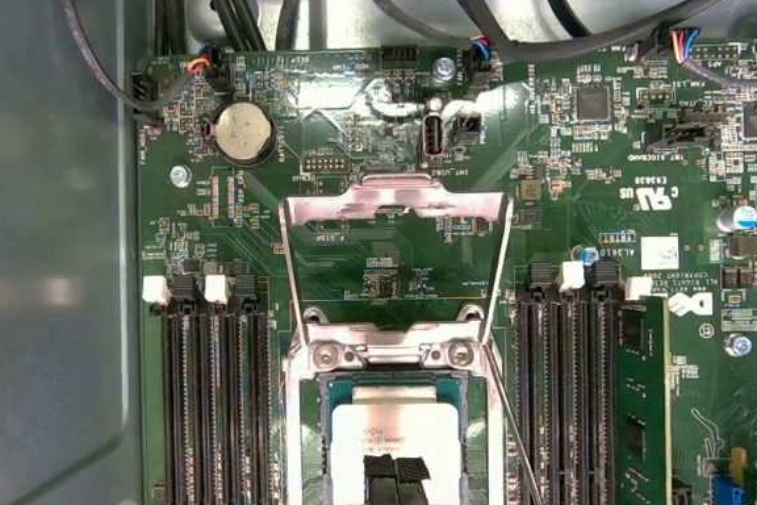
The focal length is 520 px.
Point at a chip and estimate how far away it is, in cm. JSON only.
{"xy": [592, 97], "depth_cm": 18.1}
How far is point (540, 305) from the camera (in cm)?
17.8
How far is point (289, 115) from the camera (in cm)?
18.5
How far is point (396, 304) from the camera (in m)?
0.18
